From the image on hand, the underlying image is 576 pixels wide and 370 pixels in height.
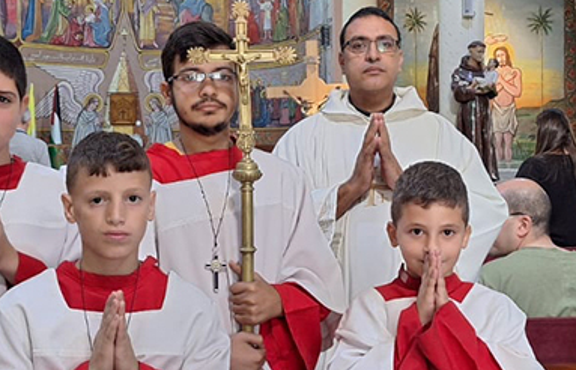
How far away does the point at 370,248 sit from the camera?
3733 millimetres

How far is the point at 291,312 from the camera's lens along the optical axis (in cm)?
276

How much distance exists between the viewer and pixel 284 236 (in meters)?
2.92

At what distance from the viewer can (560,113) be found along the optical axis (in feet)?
20.6

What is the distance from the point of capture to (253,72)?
19.6 metres

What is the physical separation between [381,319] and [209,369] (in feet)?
1.97

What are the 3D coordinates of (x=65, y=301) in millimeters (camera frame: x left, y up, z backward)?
(497, -261, -2307)

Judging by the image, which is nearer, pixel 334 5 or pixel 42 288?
pixel 42 288

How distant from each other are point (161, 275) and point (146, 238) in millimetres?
306

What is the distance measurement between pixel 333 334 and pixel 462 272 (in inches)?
28.3

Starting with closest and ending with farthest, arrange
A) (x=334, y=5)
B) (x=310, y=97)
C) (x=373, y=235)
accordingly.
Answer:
(x=373, y=235), (x=310, y=97), (x=334, y=5)

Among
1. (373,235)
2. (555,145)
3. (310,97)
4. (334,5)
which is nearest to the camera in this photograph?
(373,235)

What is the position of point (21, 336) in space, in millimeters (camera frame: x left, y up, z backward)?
(585, -333, -2265)

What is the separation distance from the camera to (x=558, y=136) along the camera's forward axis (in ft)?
20.1

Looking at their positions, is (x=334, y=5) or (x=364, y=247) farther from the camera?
(x=334, y=5)

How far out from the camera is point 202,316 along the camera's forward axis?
242 centimetres

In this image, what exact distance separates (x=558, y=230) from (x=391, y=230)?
3.72 meters

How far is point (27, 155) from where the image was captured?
20.9 feet

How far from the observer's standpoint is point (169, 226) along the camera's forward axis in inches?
112

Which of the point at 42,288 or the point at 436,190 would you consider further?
the point at 436,190

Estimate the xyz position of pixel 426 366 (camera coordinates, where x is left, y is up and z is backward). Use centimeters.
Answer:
(-35, -46, -271)

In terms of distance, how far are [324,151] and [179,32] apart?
1.07m

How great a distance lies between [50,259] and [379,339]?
0.89 meters
